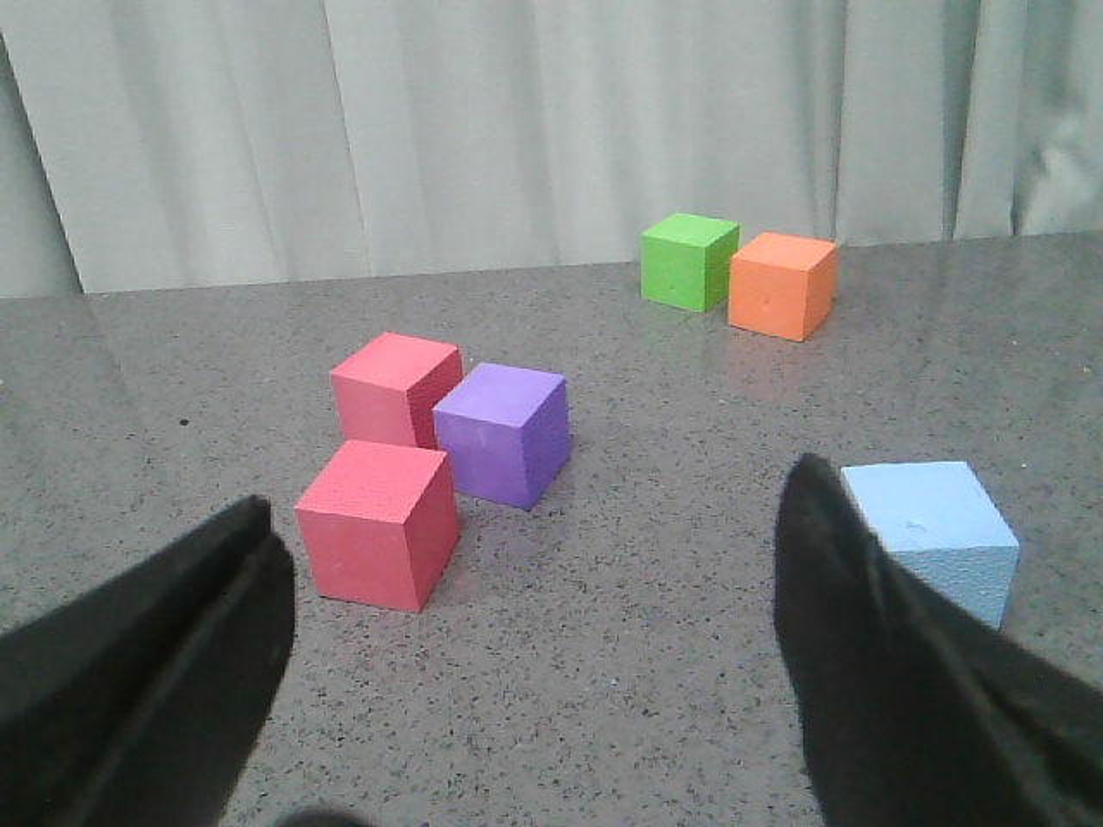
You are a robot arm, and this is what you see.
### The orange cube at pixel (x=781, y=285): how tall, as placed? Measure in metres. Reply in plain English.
It's 0.060 meters tall.

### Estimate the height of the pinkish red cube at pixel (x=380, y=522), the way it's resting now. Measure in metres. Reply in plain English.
It stands 0.062 meters high.

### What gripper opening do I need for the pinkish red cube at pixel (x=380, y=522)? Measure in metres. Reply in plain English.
It measures about 0.090 meters.

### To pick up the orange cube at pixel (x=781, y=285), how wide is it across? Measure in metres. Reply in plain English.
0.083 meters or so.

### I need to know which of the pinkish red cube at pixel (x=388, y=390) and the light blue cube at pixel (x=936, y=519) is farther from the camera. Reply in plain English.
The pinkish red cube is the more distant one.

